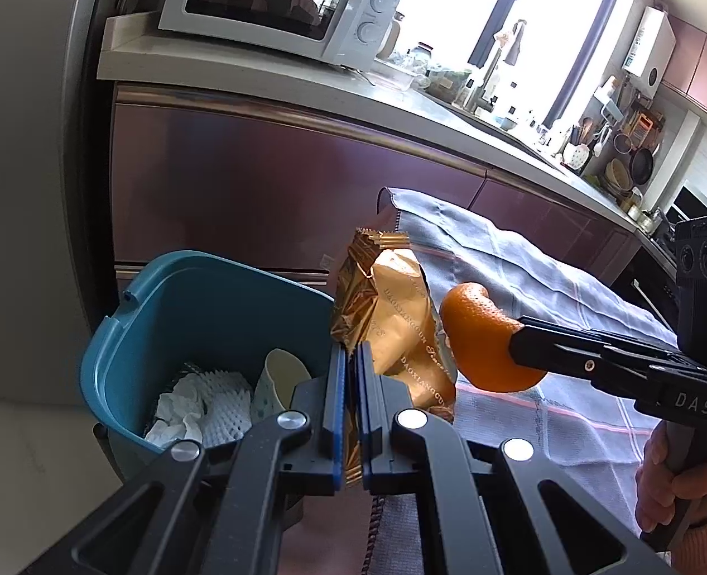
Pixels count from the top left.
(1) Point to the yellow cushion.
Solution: I can't spot any yellow cushion.
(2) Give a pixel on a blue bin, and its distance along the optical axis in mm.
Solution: (161, 295), 262 millimetres
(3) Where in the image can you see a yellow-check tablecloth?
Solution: This photo doesn't show any yellow-check tablecloth.
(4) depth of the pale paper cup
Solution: Approximately 325 millimetres.
